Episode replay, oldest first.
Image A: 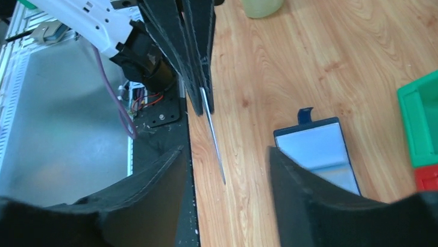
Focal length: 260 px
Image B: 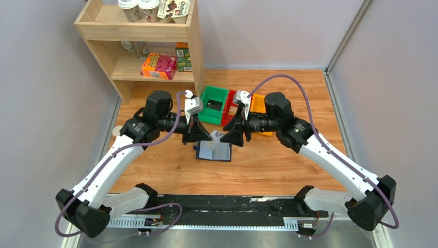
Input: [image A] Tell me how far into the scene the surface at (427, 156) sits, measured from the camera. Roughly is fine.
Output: around 31 cm
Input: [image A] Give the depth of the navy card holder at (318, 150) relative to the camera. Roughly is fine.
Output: around 39 cm
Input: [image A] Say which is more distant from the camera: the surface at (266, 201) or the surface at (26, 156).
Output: the surface at (26, 156)
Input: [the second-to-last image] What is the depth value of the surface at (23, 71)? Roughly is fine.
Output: around 74 cm
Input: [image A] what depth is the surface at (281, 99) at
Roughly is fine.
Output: around 46 cm
